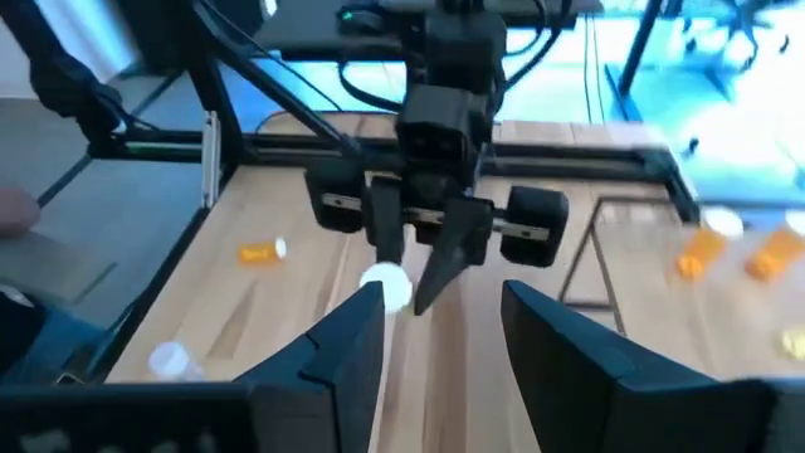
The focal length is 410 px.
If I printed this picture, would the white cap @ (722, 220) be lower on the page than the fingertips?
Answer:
No.
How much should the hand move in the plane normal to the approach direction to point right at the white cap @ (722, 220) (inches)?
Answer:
Go 9.3 in to the right and 2.0 in down.
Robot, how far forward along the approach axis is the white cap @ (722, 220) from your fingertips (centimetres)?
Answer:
Around 20.7 cm forward.
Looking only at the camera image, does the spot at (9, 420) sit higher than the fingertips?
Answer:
No.
